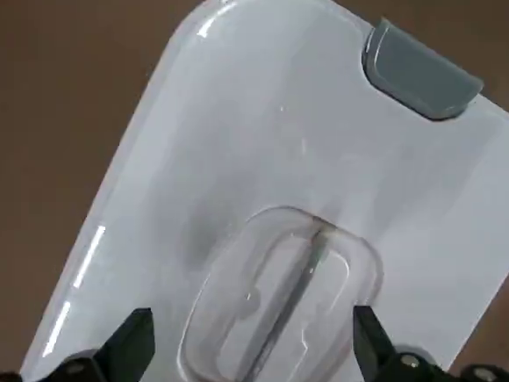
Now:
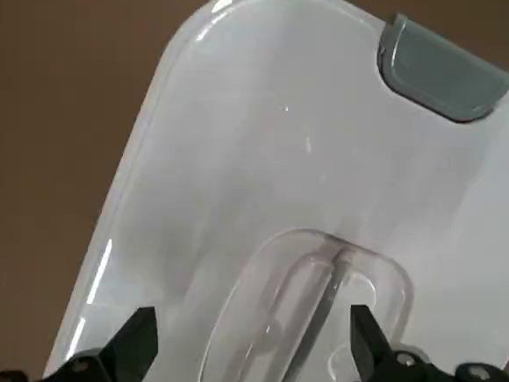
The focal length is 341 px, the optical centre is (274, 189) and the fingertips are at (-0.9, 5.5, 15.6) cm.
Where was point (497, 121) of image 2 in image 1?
[467, 122]
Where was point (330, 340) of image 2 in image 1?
[305, 312]
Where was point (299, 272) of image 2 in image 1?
[280, 245]
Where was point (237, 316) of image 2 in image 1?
[220, 284]
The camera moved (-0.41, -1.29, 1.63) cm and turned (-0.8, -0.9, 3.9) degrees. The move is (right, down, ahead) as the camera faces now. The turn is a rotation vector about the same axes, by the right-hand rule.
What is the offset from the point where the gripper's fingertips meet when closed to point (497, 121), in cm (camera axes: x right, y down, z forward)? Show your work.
Match in image 1: (467, 122)
Lens distortion: small
Corrected for the turn = (467, 122) rotated by (0.8, 0.9, -3.9) degrees = (470, 103)
Disparity in x = 470 - 497 = -27 px
Pixels from centre = 470 - 274 = 196 px
Depth = (focal length × move right - pixels from centre × move ahead) / disparity = (341 × (-0.41) - 196 × 1.63) / (-27) = (-139.81 - 319.48) / (-27) = -459.29 / (-27) = 17.0 cm
Right of the camera = (x - centre x) × depth / focal length = (497 - 274) × 17.0 / 341 = 11.1 cm
Down from the camera = (y - centre y) × depth / focal length = (121 - 189) × 17.0 / 341 = -3.4 cm
From the fingertips = (right, down, depth) - fingertips = (11.1, -3.4, 17.0) - (-0.9, 5.5, 15.6) = (12.0, -8.9, 1.4) cm
Between the fingers? no
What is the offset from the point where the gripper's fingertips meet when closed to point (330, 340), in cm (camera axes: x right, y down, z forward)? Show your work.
Match in image 1: (305, 312)
Lens distortion: small
Corrected for the turn = (305, 312) rotated by (0.8, 0.9, -3.9) degrees = (318, 304)
Disparity in y = 304 - 340 = -36 px
Pixels from centre = 304 - 189 = 115 px
Depth = (focal length × move down - pixels from centre × move ahead) / disparity = (341 × (-1.29) - 115 × 1.63) / (-36) = (-439.89 - 187.45) / (-36) = -627.34 / (-36) = 17.4 cm
Right of the camera = (x - centre x) × depth / focal length = (330 - 274) × 17.4 / 341 = 2.9 cm
Down from the camera = (y - centre y) × depth / focal length = (340 - 189) × 17.4 / 341 = 7.7 cm
From the fingertips = (right, down, depth) - fingertips = (2.9, 7.7, 17.4) - (-0.9, 5.5, 15.6) = (3.8, 2.2, 1.8) cm
Between the fingers? no
